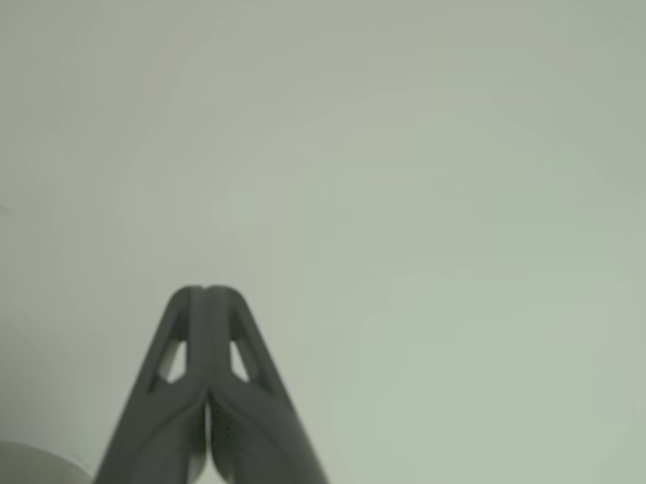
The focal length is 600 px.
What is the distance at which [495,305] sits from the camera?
3.021 feet

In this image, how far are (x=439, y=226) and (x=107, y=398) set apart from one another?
581mm

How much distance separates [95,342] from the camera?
86.4 centimetres

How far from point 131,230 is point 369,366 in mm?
428

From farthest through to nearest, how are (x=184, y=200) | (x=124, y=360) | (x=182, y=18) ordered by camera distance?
(x=124, y=360) > (x=184, y=200) > (x=182, y=18)

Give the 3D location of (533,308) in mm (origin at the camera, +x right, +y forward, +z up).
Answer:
(305, 930, -98)

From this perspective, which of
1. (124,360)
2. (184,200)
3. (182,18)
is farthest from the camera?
(124,360)

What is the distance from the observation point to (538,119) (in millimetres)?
791

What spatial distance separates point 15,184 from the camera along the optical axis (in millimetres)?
722

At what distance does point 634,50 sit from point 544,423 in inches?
24.00

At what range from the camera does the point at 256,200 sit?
0.786 m

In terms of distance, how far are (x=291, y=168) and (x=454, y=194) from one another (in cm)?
21.9

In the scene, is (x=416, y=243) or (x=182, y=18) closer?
(x=182, y=18)

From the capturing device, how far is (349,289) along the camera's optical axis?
87.6 centimetres

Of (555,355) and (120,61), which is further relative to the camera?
(555,355)

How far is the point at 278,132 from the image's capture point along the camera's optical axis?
29.43 inches

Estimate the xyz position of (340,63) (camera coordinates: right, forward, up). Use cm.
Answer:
(1.9, 71.8, 21.1)

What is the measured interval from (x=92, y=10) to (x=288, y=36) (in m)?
0.224

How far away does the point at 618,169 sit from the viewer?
2.763 feet

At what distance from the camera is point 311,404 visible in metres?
0.980

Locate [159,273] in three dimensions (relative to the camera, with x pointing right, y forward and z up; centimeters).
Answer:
(-23.0, 81.9, -4.5)

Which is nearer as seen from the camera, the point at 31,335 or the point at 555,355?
the point at 31,335

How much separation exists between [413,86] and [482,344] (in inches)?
16.79
